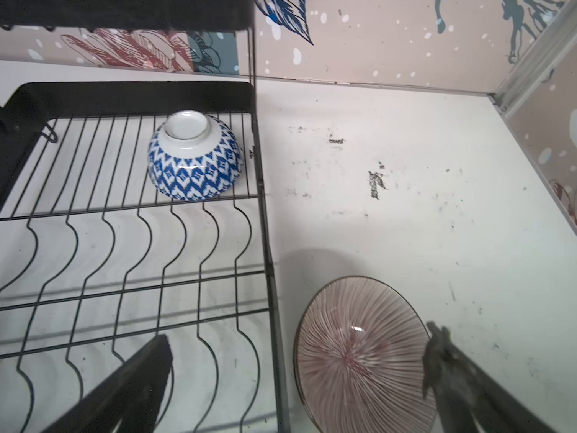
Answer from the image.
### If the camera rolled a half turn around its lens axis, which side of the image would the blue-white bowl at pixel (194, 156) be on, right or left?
right

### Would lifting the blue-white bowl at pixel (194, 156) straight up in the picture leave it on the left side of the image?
yes

